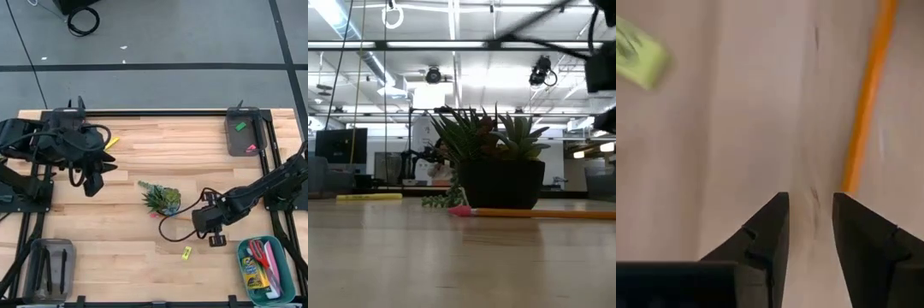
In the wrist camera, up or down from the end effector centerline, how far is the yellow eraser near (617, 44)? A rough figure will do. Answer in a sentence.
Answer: On the wrist cam picture, the yellow eraser near (617, 44) is away from where the fingers aim, vertically, by 6 centimetres up.
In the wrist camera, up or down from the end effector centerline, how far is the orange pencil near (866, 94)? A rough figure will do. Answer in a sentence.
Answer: On the wrist cam picture, the orange pencil near (866, 94) is away from where the fingers aim, vertically, by 4 centimetres up.
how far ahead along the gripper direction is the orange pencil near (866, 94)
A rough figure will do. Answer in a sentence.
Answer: In the pointing direction, the distance still to close between the jaws and the orange pencil near (866, 94) is 3 centimetres.
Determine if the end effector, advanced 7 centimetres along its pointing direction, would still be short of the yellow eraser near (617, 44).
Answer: no
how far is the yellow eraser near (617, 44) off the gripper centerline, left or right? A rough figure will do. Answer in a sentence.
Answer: The left/right displacement of the yellow eraser near (617, 44) relative to the tool tip is 9 centimetres left.
